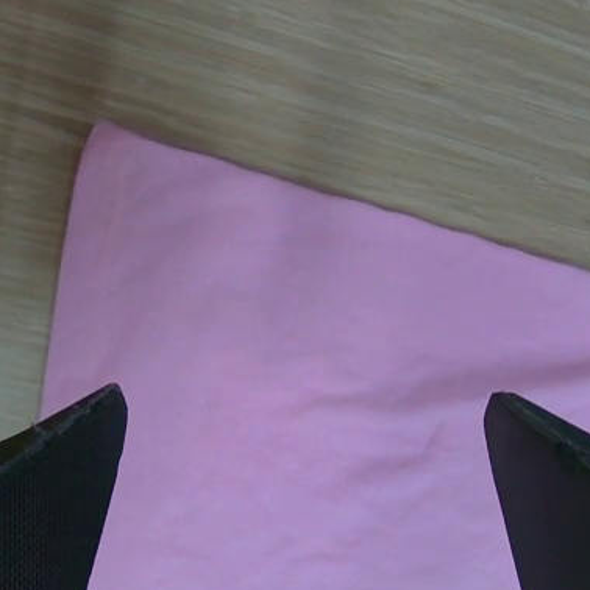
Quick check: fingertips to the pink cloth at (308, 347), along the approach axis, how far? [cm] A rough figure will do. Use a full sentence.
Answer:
The forward distance from the fingertips along the tool axis to the pink cloth at (308, 347) is 11 centimeters.
